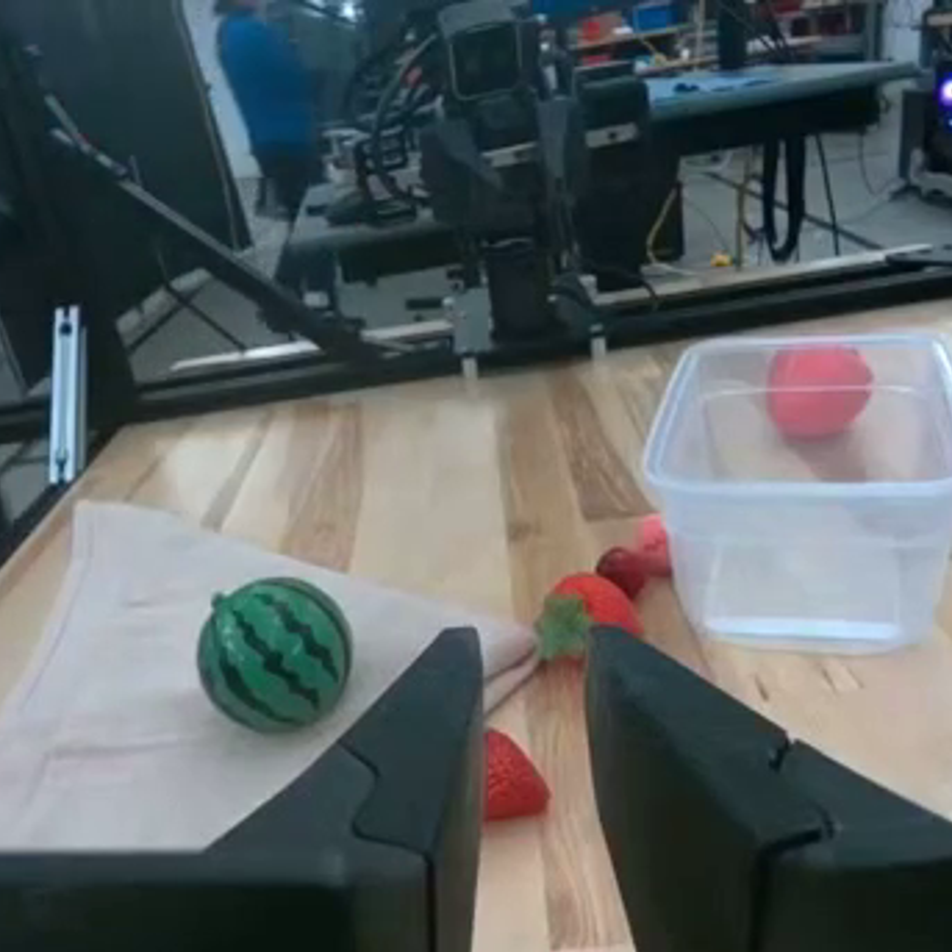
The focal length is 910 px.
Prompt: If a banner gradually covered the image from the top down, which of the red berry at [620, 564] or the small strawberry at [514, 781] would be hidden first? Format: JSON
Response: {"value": "the red berry"}

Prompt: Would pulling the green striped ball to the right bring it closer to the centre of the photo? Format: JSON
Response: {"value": "yes"}

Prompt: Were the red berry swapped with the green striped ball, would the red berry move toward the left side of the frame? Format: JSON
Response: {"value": "yes"}

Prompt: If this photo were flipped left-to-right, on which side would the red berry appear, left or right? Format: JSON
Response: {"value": "left"}

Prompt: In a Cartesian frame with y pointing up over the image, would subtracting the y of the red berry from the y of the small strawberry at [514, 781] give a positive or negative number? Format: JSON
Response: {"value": "negative"}

